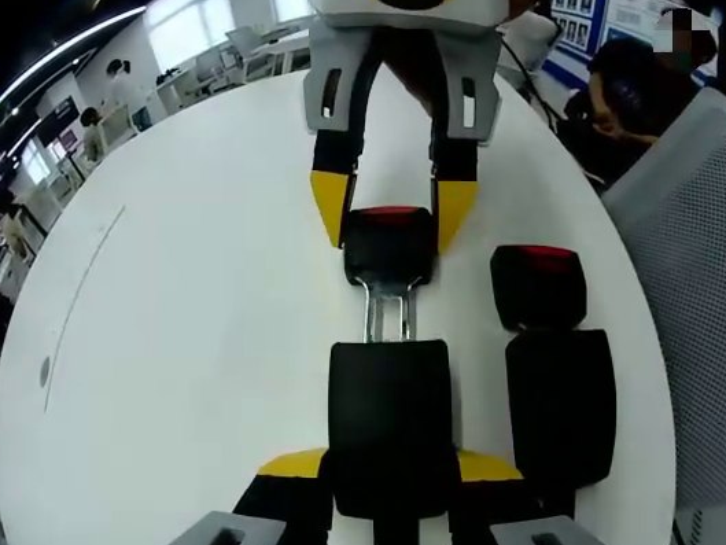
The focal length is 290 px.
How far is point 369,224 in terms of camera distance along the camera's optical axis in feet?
0.559

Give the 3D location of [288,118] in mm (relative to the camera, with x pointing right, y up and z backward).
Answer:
(-97, 200, -333)

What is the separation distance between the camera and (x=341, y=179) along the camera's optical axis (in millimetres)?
157

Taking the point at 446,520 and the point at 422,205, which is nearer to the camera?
the point at 446,520

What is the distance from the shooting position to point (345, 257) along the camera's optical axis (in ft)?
0.556

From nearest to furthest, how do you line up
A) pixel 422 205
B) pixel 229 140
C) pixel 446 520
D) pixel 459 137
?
pixel 446 520
pixel 459 137
pixel 422 205
pixel 229 140

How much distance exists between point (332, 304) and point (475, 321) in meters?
0.082

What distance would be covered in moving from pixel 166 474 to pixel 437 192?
0.763 ft

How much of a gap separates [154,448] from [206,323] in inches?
3.67

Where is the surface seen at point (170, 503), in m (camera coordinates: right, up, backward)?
(-0.122, -0.131, -0.105)

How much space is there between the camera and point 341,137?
0.148 meters

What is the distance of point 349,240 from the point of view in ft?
0.559

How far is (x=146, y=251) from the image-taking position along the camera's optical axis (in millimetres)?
228

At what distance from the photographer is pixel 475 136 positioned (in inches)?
5.33

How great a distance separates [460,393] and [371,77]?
178 mm

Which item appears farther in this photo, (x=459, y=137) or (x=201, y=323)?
(x=201, y=323)

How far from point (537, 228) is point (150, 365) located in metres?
0.295

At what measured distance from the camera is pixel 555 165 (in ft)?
0.760

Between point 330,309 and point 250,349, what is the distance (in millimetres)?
53

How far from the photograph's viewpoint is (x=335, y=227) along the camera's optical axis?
173 millimetres

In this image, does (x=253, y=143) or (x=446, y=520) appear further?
(x=253, y=143)

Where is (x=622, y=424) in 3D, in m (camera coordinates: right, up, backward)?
(0.150, -0.082, -0.101)

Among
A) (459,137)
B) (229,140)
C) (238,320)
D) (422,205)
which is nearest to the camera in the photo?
(459,137)
